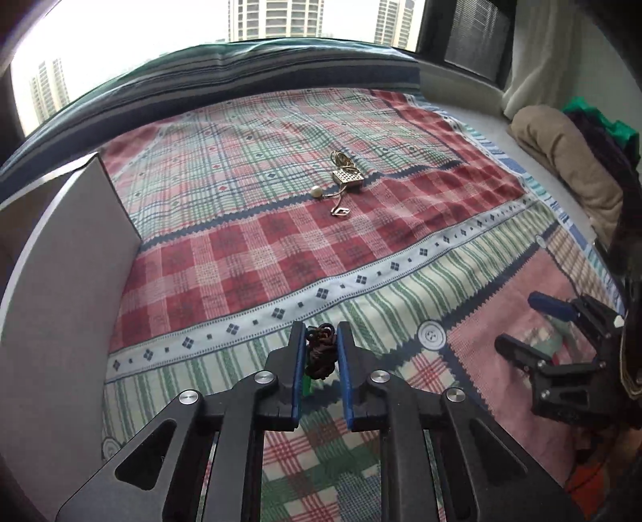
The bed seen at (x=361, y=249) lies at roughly 200 millimeters from the camera.
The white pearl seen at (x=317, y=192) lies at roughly 233 millimeters from the camera.
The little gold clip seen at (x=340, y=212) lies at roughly 224 millimeters from the camera.
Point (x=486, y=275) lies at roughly 188 millimeters from the camera.
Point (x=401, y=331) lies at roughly 158 millimeters from the camera.
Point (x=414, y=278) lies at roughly 185 millimeters from the camera.
